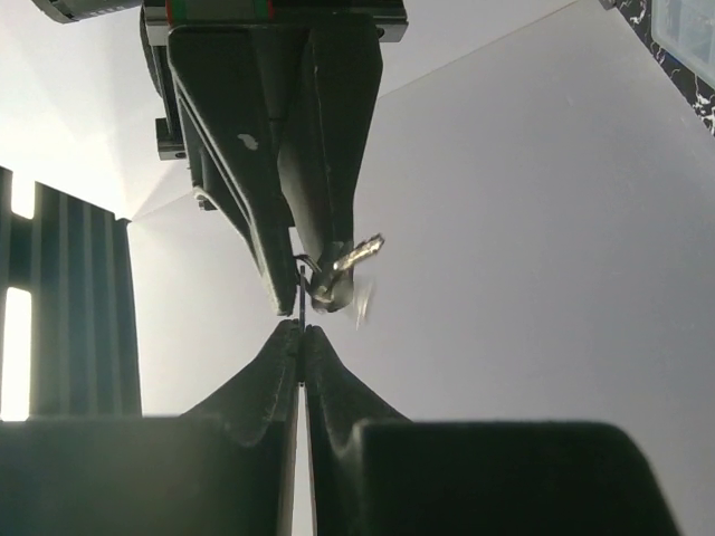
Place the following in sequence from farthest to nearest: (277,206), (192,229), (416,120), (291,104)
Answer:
1. (192,229)
2. (416,120)
3. (291,104)
4. (277,206)

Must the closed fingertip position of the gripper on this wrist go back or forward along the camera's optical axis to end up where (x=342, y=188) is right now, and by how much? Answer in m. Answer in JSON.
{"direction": "back", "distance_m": 0.026}

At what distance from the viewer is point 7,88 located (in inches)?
25.30

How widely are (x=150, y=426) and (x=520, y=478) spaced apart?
0.025 m

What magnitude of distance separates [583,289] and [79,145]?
815 millimetres

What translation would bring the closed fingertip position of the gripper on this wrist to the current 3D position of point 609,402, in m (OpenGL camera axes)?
(0.325, -0.146, -0.473)

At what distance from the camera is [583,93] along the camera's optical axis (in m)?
0.759

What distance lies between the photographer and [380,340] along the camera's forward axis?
29.33 inches

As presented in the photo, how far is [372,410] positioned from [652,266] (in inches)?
26.99

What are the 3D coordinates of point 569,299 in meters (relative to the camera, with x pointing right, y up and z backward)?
(0.281, -0.043, -0.674)

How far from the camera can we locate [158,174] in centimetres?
90.4

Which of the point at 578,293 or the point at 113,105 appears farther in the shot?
the point at 113,105

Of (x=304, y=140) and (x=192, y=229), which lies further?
(x=192, y=229)

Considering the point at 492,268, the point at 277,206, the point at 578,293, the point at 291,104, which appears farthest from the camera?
the point at 492,268

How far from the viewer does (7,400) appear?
225.1 cm

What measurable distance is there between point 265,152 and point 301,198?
1.7cm

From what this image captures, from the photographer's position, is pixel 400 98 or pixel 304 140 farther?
pixel 400 98

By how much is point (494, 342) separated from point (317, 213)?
610 mm

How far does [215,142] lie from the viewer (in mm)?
121

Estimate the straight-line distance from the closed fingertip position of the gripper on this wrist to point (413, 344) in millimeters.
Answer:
593

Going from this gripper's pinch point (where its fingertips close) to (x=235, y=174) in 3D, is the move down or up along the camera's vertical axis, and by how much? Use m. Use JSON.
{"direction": "up", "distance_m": 0.043}

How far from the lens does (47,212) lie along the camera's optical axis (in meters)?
2.787

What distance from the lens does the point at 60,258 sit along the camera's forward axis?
2.770 metres

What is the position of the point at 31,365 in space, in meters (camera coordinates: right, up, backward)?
(-1.753, -0.527, -2.419)

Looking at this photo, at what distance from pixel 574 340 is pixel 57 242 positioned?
301.3 cm

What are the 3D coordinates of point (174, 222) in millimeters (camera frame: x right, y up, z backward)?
(-378, 94, -968)

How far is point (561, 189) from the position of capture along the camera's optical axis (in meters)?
0.726
